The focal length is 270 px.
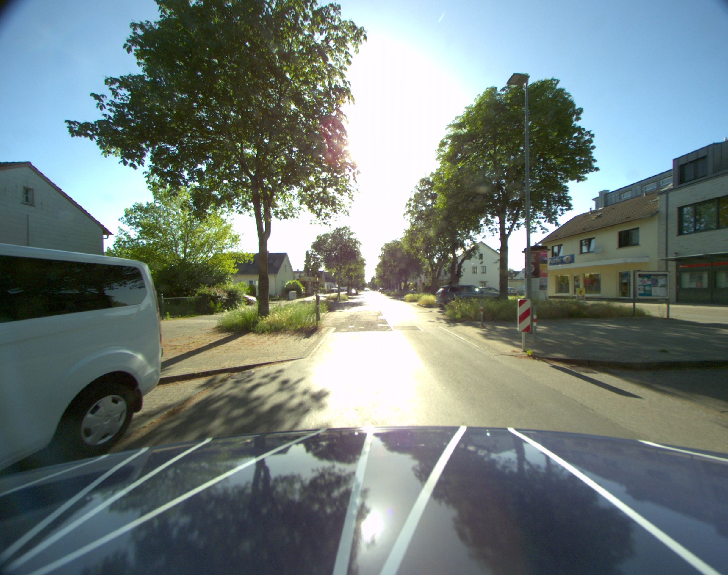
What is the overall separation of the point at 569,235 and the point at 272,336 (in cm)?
2854

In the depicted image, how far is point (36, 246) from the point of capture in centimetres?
1601

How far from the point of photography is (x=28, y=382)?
218 centimetres

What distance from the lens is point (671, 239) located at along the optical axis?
17.1 meters

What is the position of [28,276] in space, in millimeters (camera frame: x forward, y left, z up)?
(2310, 2747, 86)

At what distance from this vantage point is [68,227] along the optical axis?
58.2 feet

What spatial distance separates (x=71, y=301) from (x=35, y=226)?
21.1 metres

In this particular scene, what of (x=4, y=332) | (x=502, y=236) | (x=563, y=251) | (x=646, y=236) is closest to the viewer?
(x=4, y=332)

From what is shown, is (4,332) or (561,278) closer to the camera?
(4,332)

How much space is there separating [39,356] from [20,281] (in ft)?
2.03

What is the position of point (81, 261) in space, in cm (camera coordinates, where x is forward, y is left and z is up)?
(1842, 1854, 169)

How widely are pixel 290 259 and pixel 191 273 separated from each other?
78.2 ft

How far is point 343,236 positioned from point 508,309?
29.4 meters

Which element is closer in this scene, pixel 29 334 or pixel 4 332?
pixel 4 332

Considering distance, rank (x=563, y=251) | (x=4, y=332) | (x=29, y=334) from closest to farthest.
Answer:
(x=4, y=332) < (x=29, y=334) < (x=563, y=251)

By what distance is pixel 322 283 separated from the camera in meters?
66.5

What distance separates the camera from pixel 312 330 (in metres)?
10.6

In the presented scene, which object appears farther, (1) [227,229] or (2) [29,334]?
(1) [227,229]

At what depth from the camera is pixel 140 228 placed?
19.7m

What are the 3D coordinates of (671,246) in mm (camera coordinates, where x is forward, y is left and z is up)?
(17141, -20113, 2649)

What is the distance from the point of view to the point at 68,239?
1772 centimetres

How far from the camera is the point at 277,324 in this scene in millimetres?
10081

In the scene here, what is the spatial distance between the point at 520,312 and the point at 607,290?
73.9ft
